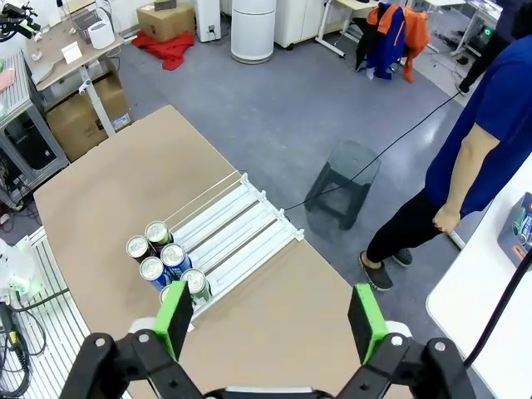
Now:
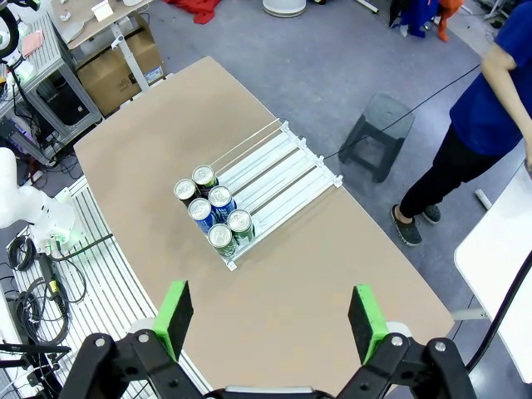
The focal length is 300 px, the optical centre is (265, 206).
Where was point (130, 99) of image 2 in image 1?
[97, 145]
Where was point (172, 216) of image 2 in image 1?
[128, 273]
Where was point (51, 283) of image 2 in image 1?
[11, 333]
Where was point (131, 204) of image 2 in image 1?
[87, 258]
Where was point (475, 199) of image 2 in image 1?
[446, 238]
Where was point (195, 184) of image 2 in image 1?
[148, 242]
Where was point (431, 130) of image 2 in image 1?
[398, 174]
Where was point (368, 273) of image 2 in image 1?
[334, 329]
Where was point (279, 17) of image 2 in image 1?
[246, 63]
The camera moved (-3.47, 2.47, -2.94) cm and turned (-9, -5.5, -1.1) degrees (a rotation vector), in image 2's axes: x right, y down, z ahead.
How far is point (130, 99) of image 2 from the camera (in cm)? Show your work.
Match in image 1: (97, 145)
Lens distortion: too large to triangulate
Depth by eye ≈ 204.0 cm
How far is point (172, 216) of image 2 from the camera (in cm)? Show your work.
Match in image 1: (128, 273)
Lens distortion: too large to triangulate
Depth by eye ≈ 79.4 cm
